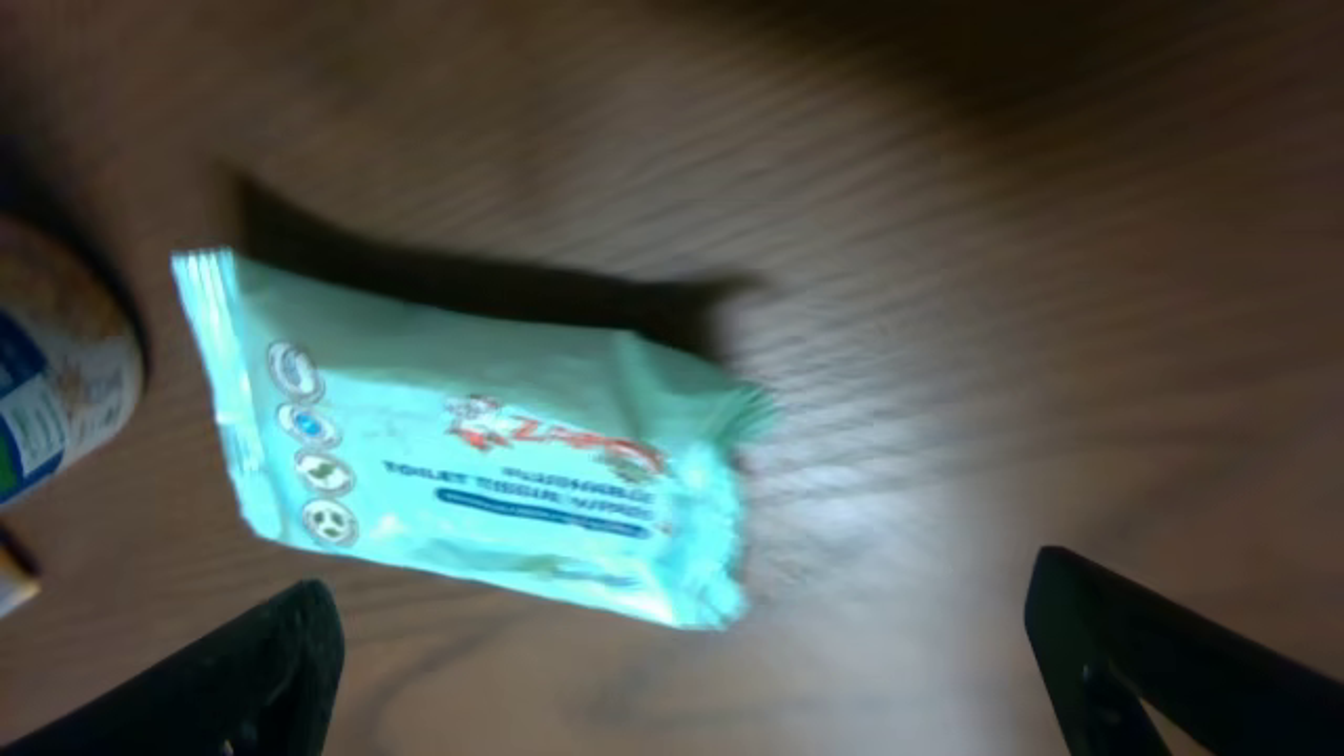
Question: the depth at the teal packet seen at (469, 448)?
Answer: 5.8 inches

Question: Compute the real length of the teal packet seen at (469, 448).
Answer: 4.6 inches

